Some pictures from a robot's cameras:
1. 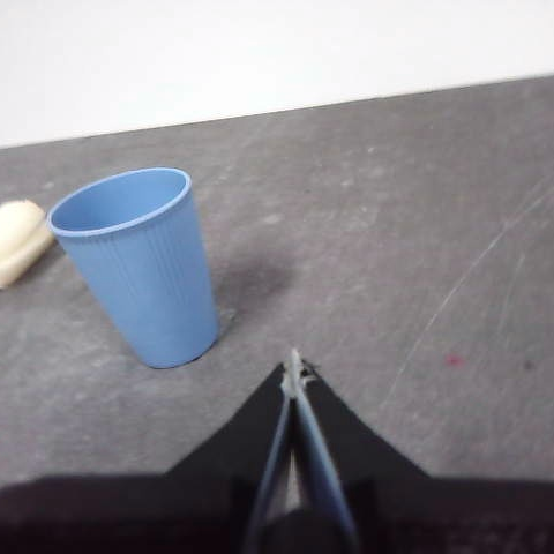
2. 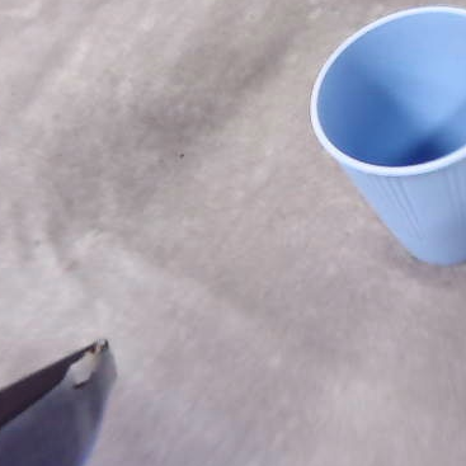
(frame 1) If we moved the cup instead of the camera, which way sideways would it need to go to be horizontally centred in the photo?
right
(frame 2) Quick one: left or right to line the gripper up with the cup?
right
